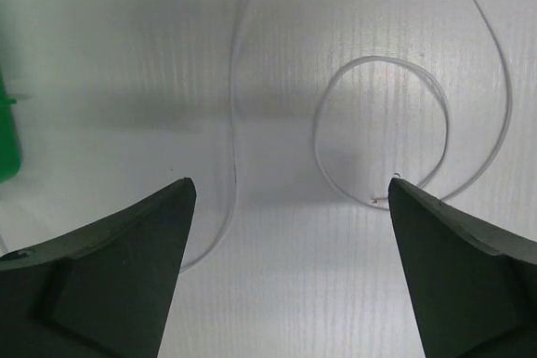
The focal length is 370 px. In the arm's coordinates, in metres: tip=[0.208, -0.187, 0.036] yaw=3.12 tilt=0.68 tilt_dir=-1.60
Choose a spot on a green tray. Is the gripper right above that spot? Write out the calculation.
Green tray: at (7, 157)
Going straight down, the gripper lands at: (290, 170)
Offset right in the picture ≈ -0.129 m
Offset up in the picture ≈ 0.008 m
Picture right, in the arm's axes = (cos(yaw), sin(yaw)) = (cos(3.12), sin(3.12)) = (-1.000, 0.022)
Picture up, in the arm's axes = (-sin(yaw), cos(yaw)) = (-0.022, -1.000)
Move = offset right × picture right + offset up × picture up = -0.129 × (-1.000, 0.022) + 0.008 × (-0.022, -1.000) = (0.129, -0.011) m
Target = tip + move = (0.208, -0.187) + (0.129, -0.011) = (0.337, -0.198) m
Distance to move = √(0.129² + (-0.011)²) = 0.129 m
Lined up (within 0.02 m)? 0.129 ≥ 0.02, so no
